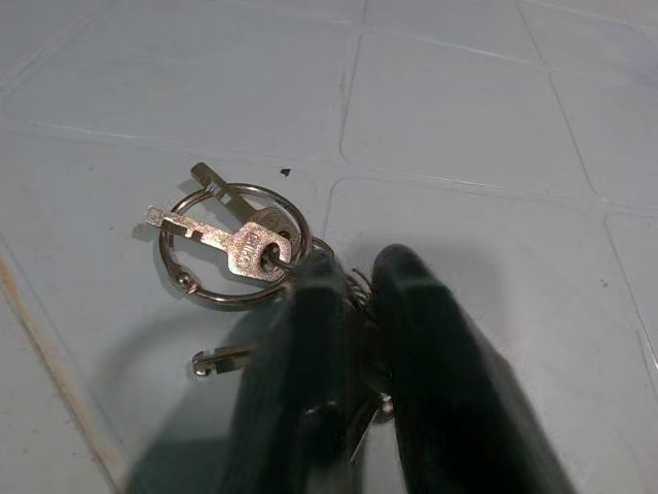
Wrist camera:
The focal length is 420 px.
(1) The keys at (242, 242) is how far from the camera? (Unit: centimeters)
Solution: 11.4 centimeters
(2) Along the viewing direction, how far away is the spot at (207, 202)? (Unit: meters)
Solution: 0.125 meters
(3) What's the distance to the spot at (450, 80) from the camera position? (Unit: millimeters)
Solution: 212 millimeters
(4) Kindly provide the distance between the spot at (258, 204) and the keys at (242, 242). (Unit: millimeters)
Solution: 21 millimeters
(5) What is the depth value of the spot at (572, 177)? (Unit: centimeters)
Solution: 18.5 centimeters
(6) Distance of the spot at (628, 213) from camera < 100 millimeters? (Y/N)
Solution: N
